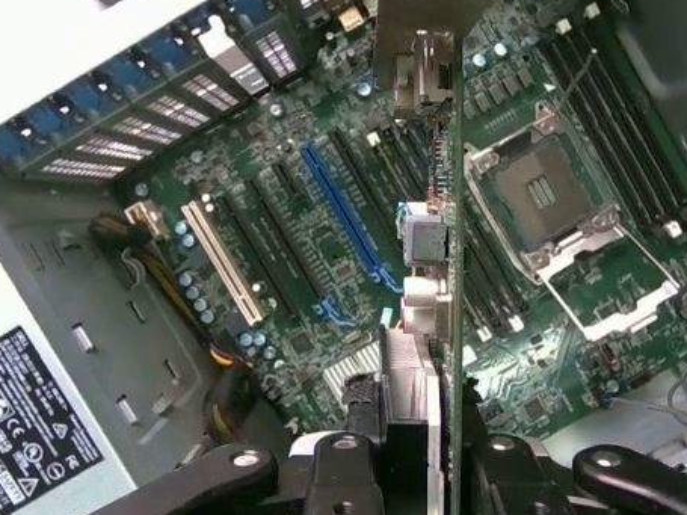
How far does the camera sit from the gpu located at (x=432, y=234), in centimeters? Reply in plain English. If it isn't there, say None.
The picture puts the gpu located at (x=432, y=234) at a depth of 13.2 cm.
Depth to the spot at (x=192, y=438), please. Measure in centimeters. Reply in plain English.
The distance between the lens and the spot at (x=192, y=438) is 31.7 cm.
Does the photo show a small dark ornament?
No.
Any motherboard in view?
Yes.
